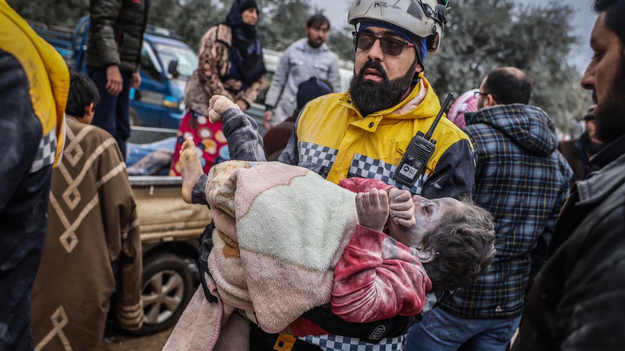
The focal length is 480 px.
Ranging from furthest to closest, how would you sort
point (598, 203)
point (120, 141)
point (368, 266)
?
point (120, 141)
point (368, 266)
point (598, 203)

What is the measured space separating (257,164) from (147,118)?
8854mm

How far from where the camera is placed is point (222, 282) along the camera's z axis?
69.1 inches

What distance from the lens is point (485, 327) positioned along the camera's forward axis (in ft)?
10.1

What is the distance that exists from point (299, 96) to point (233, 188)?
2556mm

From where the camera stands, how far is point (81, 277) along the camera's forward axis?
326 centimetres

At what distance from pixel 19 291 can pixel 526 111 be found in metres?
2.95

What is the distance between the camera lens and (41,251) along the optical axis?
5.14 ft

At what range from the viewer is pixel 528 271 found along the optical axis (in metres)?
3.25

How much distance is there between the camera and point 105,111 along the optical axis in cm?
444

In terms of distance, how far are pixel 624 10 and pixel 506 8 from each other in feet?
49.4

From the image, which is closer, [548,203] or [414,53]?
[414,53]

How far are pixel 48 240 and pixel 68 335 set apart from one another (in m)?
0.68

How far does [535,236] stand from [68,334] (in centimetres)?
321

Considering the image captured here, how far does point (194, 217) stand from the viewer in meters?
4.21

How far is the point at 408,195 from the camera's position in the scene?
1.79 metres

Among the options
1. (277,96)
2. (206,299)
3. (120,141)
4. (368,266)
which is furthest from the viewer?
(277,96)

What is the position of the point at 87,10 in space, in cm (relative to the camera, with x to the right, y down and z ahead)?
(-851, -622, 1805)

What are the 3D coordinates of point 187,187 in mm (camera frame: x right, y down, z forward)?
(-535, 52, 2041)

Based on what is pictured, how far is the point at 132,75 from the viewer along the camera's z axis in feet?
15.8

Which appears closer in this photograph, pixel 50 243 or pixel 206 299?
pixel 206 299

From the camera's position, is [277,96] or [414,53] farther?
[277,96]

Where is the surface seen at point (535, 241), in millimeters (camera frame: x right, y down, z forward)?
(1494, 445, 3197)
